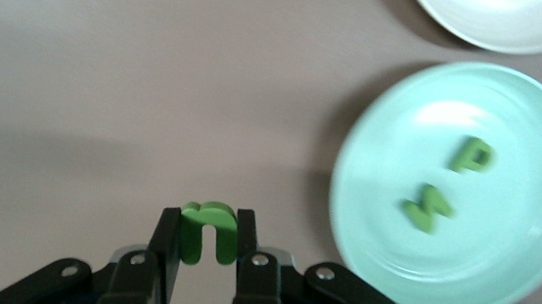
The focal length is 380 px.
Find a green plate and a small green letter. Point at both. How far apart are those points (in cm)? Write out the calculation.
Green plate: at (477, 263), depth ~ 30.9 cm
Small green letter: at (474, 157), depth ~ 29.7 cm
Offset across the image ~ 9.0 cm
Depth offset = 30.9 - 29.7 = 1.2 cm
Total distance = sqrt(offset across the image**2 + depth offset**2) = sqrt(9.0**2 + 1.2**2) = 9.1 cm
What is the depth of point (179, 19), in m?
0.276
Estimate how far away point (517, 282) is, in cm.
30.0
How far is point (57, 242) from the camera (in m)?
0.289
